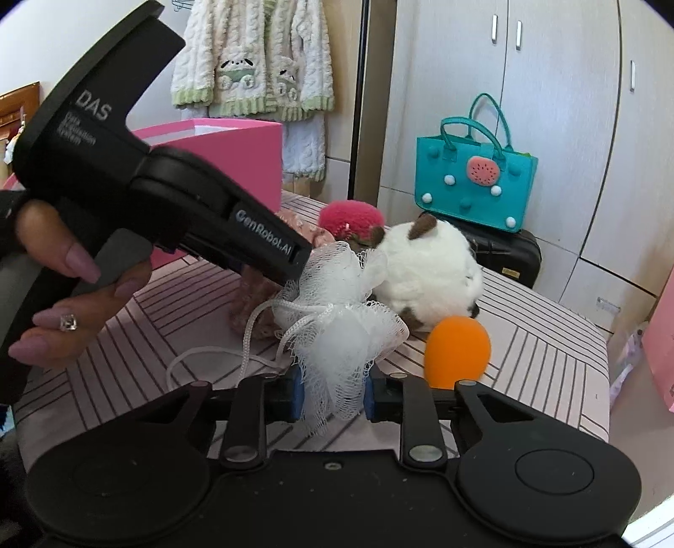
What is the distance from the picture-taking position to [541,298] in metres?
0.266

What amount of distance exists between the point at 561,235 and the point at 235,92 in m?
1.084

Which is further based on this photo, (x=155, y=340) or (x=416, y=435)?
(x=155, y=340)

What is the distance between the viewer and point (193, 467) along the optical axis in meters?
0.049

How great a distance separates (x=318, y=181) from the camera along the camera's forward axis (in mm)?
1270

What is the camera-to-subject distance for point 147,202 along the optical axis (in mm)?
99

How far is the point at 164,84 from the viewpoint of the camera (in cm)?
109.4

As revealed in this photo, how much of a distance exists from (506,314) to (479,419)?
0.684 feet

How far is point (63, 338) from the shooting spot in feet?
0.319

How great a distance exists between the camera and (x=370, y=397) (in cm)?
10.7

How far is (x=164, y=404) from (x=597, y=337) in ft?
1.118

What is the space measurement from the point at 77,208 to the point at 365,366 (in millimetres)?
139

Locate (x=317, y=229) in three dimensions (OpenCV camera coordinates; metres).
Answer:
(-0.011, -0.051, 0.247)

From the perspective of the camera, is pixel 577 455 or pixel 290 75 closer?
pixel 577 455

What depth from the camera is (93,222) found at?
0.103 m

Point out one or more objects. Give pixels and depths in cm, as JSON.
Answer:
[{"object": "plush", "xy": [426, 274], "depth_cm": 18.1}]

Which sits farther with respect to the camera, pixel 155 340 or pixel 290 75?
pixel 290 75

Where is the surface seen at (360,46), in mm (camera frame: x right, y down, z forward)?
(74, -629, 619)
